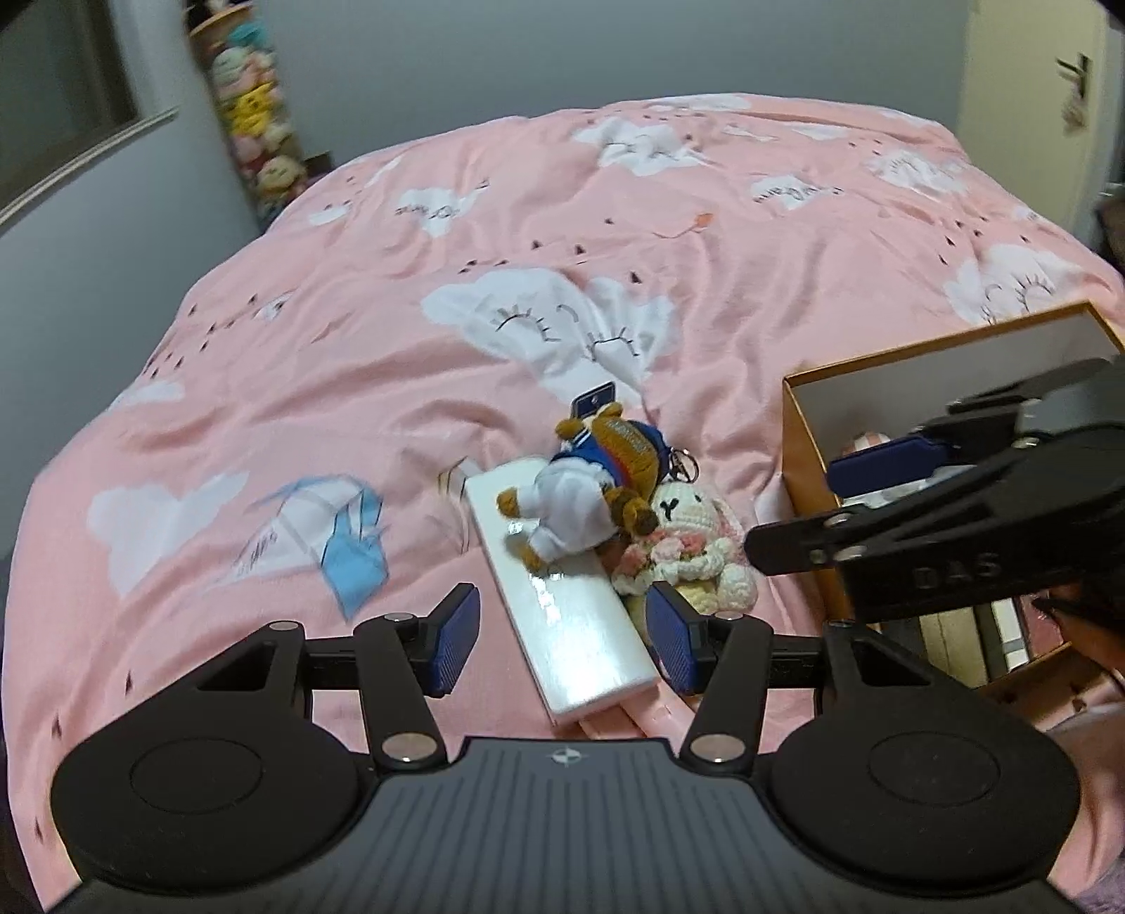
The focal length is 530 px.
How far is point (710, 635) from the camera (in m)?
0.10
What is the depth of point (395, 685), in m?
0.08
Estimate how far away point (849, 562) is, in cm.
12.0
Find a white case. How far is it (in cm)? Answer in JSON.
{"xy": [588, 658], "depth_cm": 25.0}
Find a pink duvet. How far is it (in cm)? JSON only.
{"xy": [420, 318], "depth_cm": 41.2}
